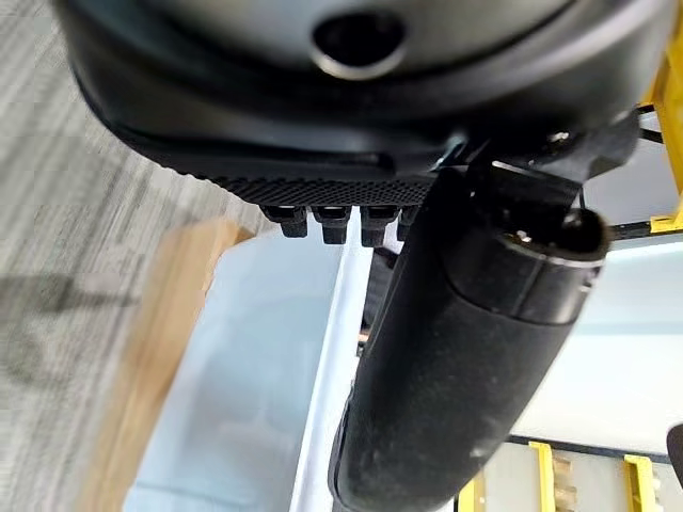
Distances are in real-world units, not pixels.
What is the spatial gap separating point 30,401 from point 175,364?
0.751 feet

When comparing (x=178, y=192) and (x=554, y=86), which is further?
(x=178, y=192)

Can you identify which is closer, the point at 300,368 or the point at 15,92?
the point at 300,368

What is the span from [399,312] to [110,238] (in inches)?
27.19

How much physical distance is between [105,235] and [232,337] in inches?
14.22

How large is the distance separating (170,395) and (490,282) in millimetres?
517

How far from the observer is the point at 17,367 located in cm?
47.0

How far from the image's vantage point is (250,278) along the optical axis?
45.4cm

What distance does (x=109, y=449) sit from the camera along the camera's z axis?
0.496m

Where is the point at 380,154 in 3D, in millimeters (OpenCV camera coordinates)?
(4, -22, 61)

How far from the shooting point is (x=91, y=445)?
53.2 centimetres

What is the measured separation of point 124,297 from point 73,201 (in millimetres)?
181

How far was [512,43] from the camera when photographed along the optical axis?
0.143 ft

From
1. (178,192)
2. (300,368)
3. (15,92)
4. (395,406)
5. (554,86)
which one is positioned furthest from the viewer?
(178,192)

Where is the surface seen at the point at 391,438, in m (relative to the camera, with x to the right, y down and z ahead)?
(0.008, 0.040, 0.076)

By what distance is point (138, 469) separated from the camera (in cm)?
42.1

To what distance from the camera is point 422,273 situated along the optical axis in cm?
6.6

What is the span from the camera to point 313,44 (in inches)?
1.77

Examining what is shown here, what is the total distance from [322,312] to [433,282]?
270mm

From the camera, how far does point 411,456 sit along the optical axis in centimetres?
7.6

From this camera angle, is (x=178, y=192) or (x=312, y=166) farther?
(x=178, y=192)

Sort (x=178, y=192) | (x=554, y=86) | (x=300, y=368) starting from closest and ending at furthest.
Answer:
(x=554, y=86) < (x=300, y=368) < (x=178, y=192)

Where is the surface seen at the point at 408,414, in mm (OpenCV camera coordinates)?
(11, 33, 73)
